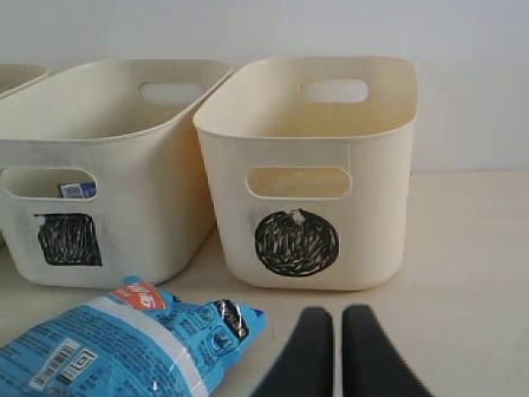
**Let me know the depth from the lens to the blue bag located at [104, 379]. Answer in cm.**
33.1 cm.

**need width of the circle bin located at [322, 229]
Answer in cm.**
Just about 15.7 cm.

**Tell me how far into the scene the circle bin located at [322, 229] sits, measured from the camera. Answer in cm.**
The circle bin located at [322, 229] sits about 45.3 cm away.

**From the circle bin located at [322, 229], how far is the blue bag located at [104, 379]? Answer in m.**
About 0.187 m apart.

